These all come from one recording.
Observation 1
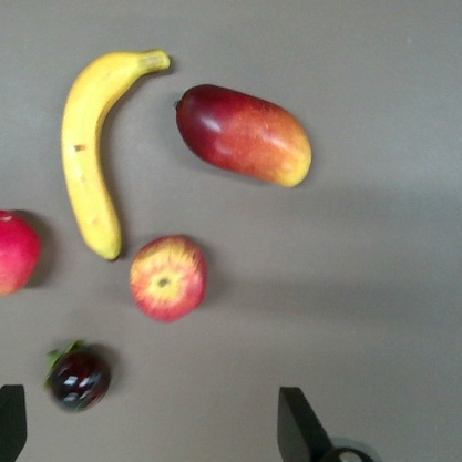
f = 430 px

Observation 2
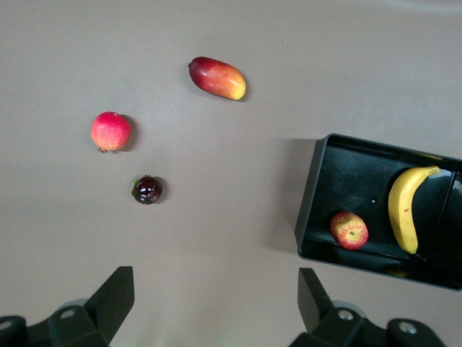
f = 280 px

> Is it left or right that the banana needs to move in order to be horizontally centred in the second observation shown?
left
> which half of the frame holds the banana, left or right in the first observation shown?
left
